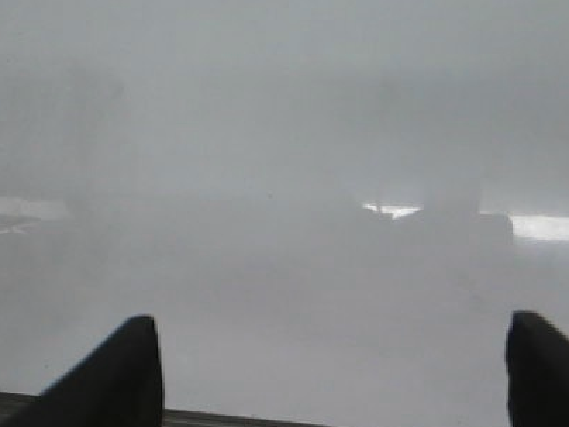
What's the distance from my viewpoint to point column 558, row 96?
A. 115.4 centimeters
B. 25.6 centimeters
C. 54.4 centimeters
B
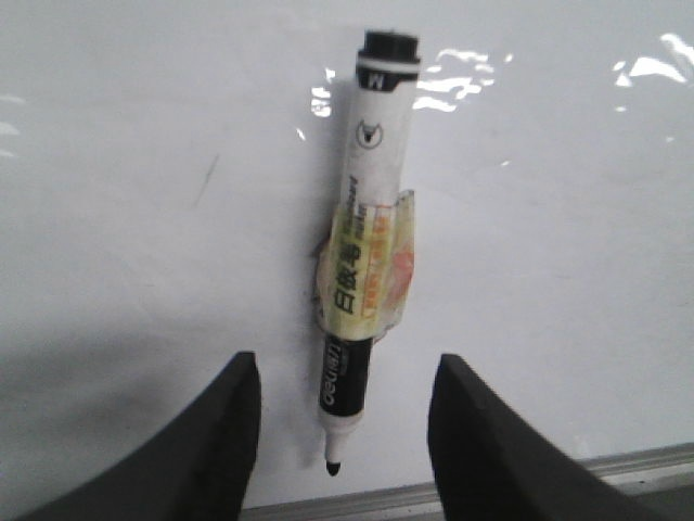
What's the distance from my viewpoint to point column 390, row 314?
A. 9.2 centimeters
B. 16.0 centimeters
B
